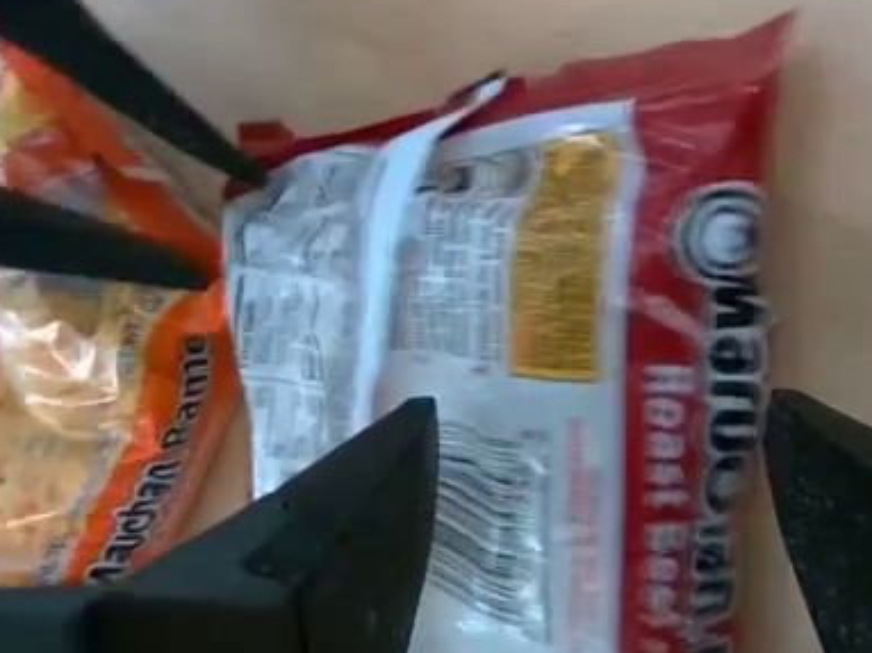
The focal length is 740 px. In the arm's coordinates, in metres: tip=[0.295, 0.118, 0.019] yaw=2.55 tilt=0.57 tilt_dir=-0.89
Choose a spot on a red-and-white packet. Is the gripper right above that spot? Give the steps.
Red-and-white packet: pixel (492, 249)
Where the gripper would land: (604, 433)
Error right in the image ≈ -0.019 m
Error up in the image ≈ 0.026 m
Image right, in the arm's axes = (cos(yaw), sin(yaw)) = (cos(2.55), sin(2.55)) = (-0.830, 0.558)
Image up, in the arm's axes = (-sin(yaw), cos(yaw)) = (-0.558, -0.830)
Move = error right × image right + error up × image up = -0.019 × (-0.830, 0.558) + 0.026 × (-0.558, -0.830) = (0.001, -0.032) m
Goal = tip + move = (0.295, 0.118) + (0.001, -0.032) = (0.296, 0.086) m
Distance to move = √(0.001² + (-0.032)²) = 0.032 m
Lined up (within 0.02 m)? 0.032 ≥ 0.02, so no
